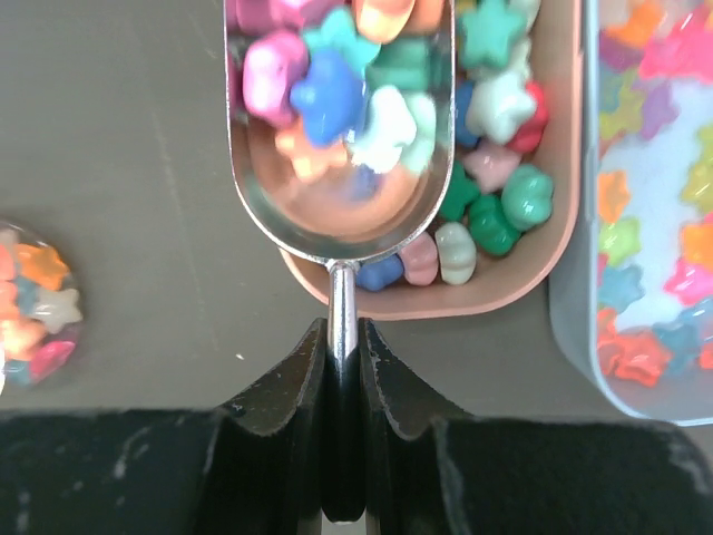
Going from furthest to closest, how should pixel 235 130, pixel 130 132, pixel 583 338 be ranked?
pixel 130 132 > pixel 583 338 > pixel 235 130

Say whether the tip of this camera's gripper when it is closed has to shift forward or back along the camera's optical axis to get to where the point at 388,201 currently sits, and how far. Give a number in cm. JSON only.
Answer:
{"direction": "back", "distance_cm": 3.8}

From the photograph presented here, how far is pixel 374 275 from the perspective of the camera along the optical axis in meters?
0.166

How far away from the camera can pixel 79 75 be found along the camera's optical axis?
174 millimetres

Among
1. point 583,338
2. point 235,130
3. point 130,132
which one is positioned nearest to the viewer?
point 235,130

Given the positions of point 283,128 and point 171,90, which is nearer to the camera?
point 283,128

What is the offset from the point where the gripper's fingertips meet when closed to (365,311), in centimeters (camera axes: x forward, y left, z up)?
(0.6, -0.7, 0.6)

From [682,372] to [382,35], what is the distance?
0.187 meters

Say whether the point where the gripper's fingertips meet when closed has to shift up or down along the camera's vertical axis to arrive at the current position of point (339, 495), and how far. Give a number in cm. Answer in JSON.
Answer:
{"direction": "down", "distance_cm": 3.0}

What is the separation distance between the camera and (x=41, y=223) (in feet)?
0.615

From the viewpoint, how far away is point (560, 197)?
0.149 meters

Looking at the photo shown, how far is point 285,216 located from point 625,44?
0.132 m

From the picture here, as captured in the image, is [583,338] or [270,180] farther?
[583,338]

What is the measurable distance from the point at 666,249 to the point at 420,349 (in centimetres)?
11.3

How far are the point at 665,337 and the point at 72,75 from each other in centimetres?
27.3

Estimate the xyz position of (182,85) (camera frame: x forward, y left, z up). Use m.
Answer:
(0.175, 0.071, 0.075)

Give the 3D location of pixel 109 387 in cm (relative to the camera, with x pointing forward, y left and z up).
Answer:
(20.5, 11.7, -5.5)

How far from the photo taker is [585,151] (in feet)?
0.463

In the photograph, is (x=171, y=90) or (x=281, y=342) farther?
(x=281, y=342)

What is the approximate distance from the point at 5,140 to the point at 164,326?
10.0cm

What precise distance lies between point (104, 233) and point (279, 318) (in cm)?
8.4

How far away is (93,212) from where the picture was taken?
7.34 inches

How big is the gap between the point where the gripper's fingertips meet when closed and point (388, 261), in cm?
3.4

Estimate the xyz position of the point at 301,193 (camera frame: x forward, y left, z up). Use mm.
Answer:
(111, 14, 20)

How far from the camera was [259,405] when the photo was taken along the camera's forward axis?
80 mm

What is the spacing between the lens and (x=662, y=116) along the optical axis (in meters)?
0.167

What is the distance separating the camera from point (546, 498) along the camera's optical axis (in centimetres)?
3.1
